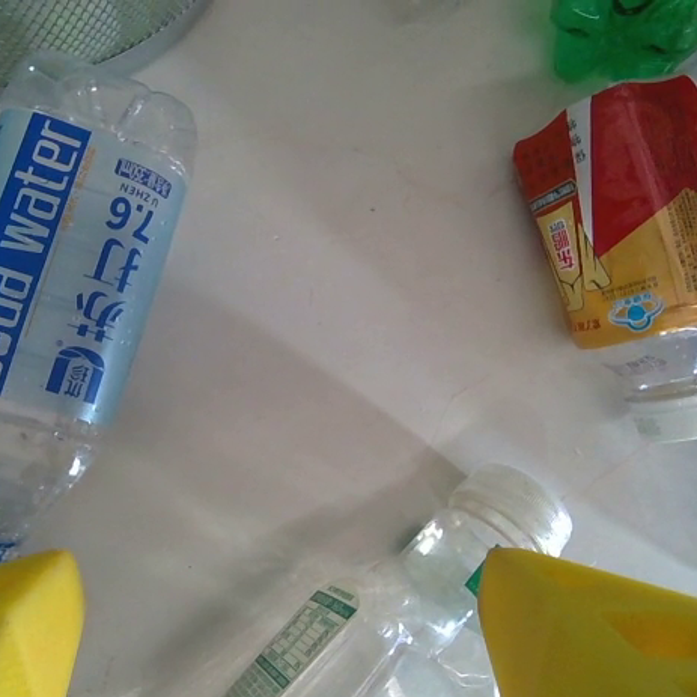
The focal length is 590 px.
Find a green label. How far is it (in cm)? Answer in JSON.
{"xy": [324, 616], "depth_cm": 18.6}
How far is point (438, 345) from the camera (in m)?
0.241
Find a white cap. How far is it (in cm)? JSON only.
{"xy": [696, 414], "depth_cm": 22.0}
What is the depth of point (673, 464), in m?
0.262
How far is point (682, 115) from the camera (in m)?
0.207
